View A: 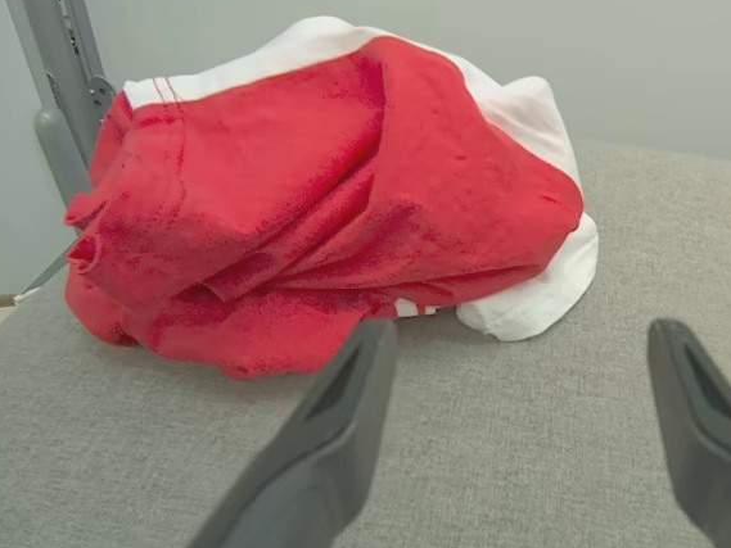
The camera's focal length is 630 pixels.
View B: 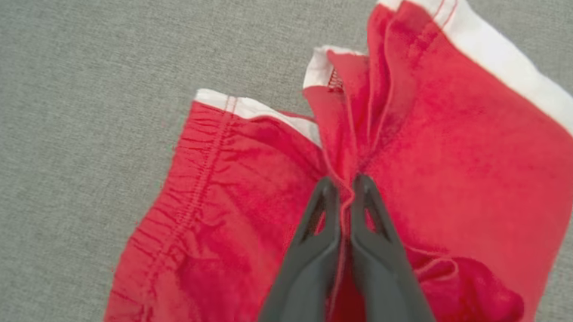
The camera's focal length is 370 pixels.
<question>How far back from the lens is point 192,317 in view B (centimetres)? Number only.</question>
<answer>15.0</answer>
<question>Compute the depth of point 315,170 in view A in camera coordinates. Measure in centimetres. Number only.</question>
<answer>24.4</answer>
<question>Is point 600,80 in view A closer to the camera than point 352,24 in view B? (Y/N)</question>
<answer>N</answer>
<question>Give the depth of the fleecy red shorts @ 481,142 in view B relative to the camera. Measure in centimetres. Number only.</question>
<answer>13.7</answer>
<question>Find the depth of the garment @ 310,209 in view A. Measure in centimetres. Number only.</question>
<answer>24.5</answer>
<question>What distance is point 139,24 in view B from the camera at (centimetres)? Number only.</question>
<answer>24.0</answer>
